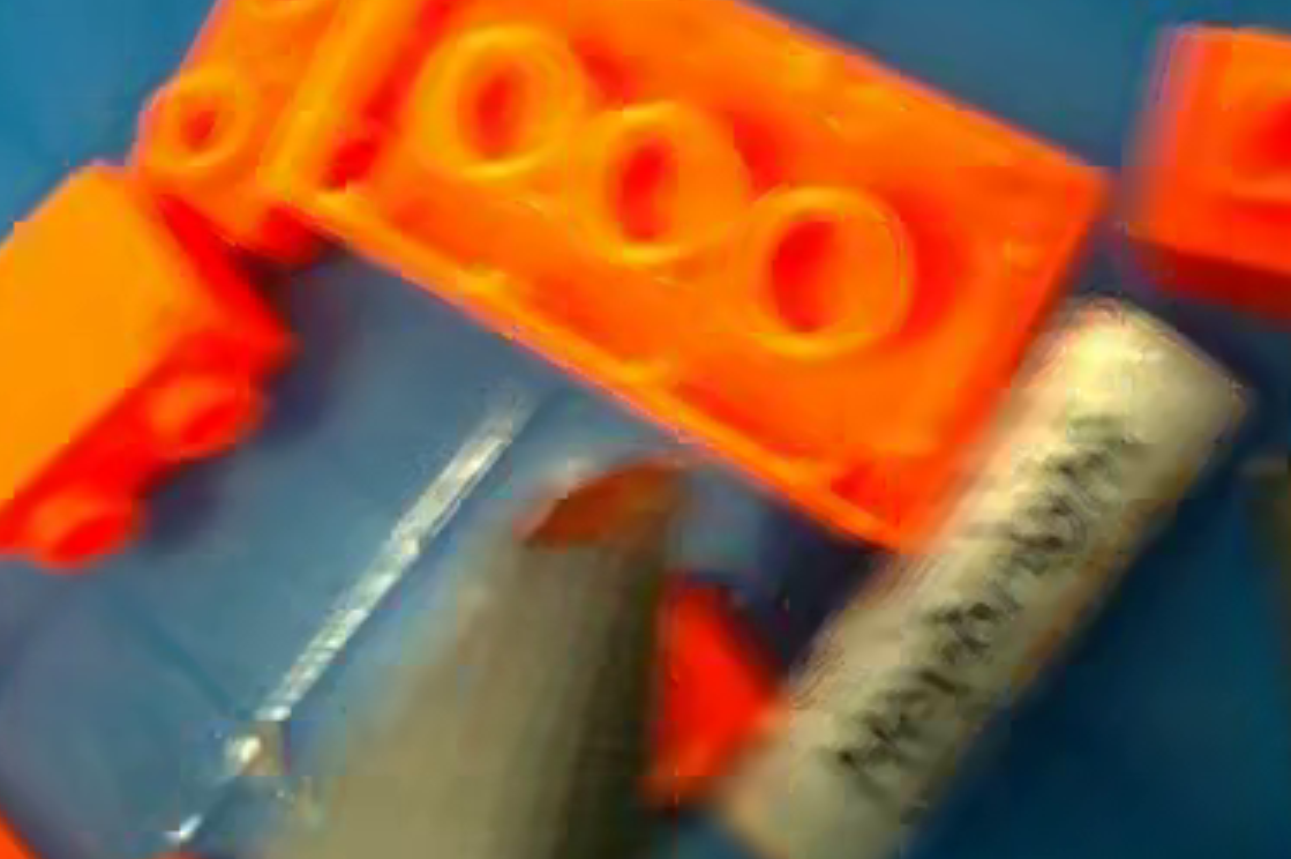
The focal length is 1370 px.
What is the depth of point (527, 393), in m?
0.127
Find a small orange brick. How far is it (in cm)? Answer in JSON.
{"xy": [25, 372], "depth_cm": 12.6}
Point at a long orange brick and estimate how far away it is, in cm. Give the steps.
Pixel: (669, 230)
Endpoints: (582, 371), (771, 17)
Size in the image = √((771 − 582)² + (371 − 17)²) = 401 px
Physical size ≈ 3.3 cm
Distance from the camera = focal length × physical size / size in the image = 1370 × 3.3 / 401 = 11.3 cm
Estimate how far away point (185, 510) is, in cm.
13.7
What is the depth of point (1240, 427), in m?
0.110
